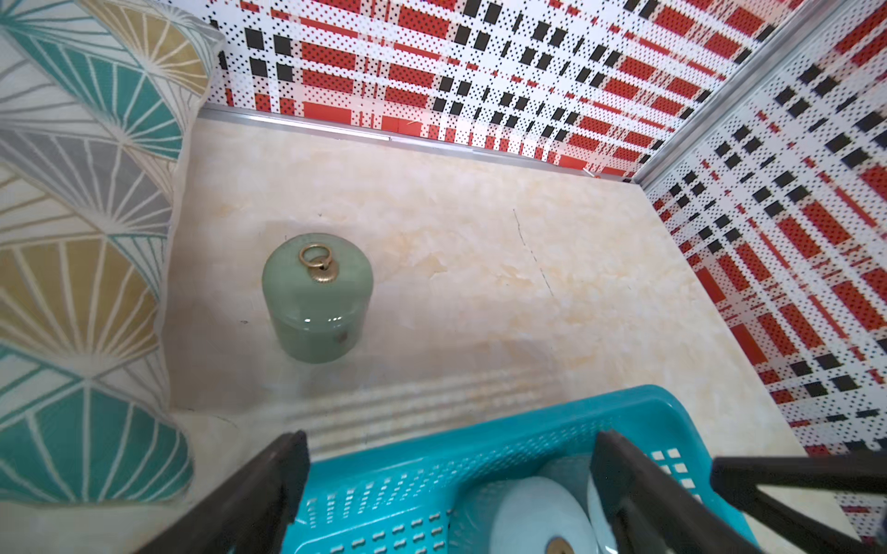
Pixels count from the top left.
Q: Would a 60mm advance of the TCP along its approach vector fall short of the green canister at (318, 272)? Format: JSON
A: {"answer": true}
